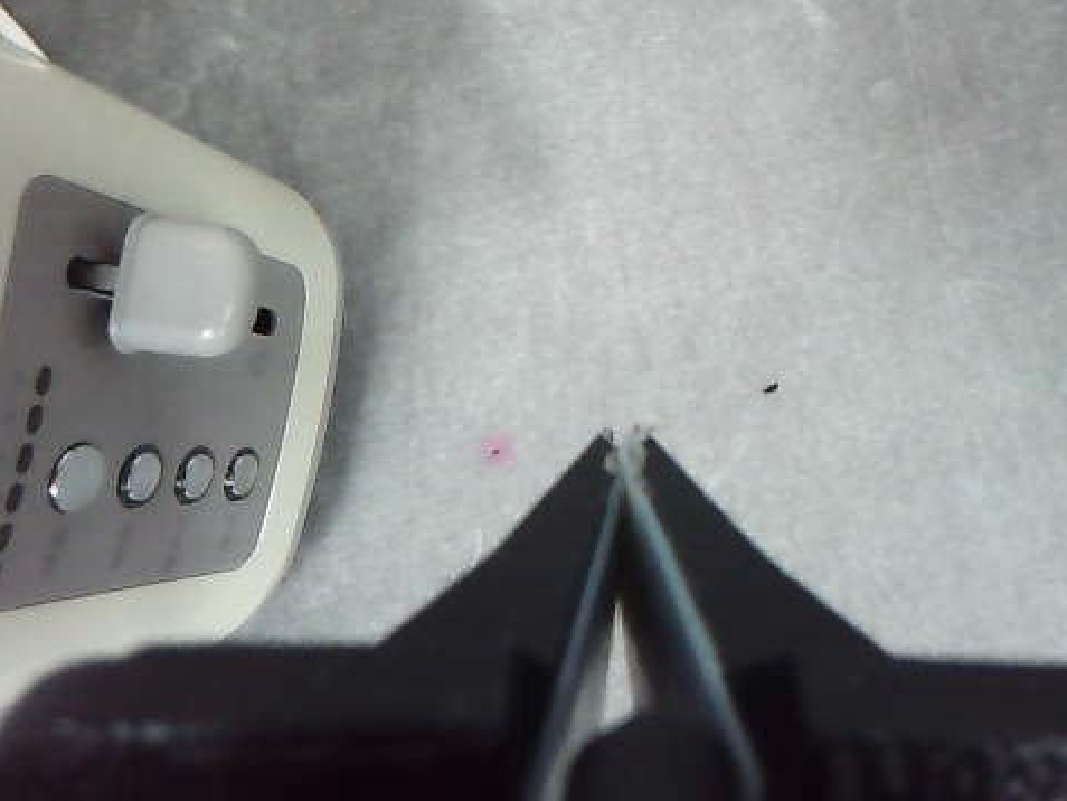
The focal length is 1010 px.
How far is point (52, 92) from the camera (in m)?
0.206
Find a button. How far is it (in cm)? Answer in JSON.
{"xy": [79, 470], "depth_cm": 20.8}
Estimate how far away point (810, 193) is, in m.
0.320
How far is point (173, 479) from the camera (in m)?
0.239
